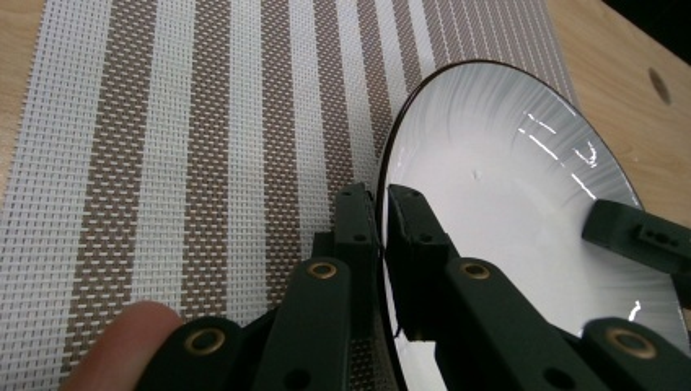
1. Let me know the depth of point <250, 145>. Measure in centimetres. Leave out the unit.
11.5
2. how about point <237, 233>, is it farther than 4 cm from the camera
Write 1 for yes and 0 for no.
1
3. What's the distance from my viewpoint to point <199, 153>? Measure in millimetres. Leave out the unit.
106
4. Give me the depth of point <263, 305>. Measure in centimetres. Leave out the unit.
10.3
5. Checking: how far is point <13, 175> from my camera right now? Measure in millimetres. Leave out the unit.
82
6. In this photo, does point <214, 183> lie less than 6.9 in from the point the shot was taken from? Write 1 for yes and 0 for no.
1
